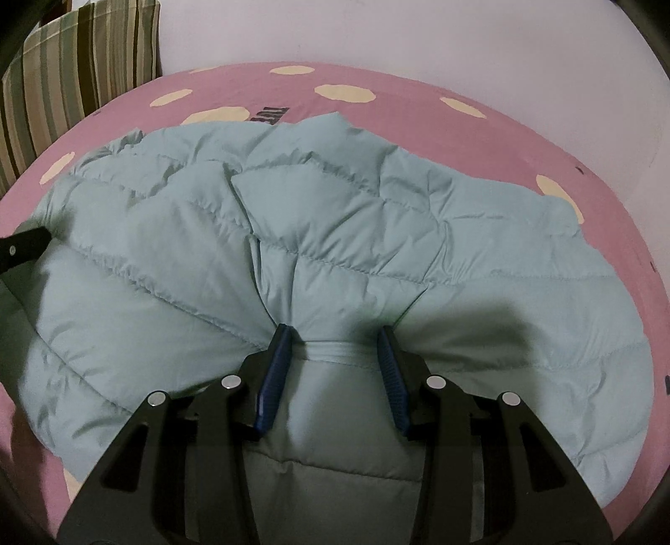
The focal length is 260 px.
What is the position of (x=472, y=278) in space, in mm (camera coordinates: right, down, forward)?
(71, 2, 120)

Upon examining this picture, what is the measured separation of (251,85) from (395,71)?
0.377 m

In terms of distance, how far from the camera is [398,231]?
0.130 metres

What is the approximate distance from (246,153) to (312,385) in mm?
140

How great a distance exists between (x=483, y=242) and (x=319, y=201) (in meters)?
0.093

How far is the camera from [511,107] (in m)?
0.457

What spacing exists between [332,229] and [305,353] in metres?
0.059

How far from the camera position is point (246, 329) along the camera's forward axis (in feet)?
0.363

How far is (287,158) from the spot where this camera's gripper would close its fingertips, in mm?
107

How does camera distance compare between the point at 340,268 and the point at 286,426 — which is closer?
the point at 286,426

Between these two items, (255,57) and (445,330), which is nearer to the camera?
(445,330)

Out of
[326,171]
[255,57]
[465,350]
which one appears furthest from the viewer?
[255,57]

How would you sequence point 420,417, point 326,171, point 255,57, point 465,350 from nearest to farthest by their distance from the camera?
point 420,417
point 465,350
point 326,171
point 255,57

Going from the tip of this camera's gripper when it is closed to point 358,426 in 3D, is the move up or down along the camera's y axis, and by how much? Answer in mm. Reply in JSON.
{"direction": "down", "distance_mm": 19}

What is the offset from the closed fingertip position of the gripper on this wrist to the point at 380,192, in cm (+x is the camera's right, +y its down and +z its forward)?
(2.5, -8.3, 1.2)

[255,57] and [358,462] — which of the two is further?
[255,57]

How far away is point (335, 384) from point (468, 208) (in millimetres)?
128

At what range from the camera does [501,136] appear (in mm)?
355

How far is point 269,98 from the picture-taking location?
0.338 meters

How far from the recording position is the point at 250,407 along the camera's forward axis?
69 millimetres

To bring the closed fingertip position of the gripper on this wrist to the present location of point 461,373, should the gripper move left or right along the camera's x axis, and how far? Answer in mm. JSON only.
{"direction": "right", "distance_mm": 57}

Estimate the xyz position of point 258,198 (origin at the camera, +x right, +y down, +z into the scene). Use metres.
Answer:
(-0.040, -0.040, 0.130)

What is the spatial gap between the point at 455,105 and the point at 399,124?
0.246 m

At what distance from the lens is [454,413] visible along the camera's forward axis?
0.061 m

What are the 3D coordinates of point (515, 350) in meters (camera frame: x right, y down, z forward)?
(0.086, 0.036, 0.098)

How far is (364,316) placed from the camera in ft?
0.364

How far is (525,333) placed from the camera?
0.318 ft
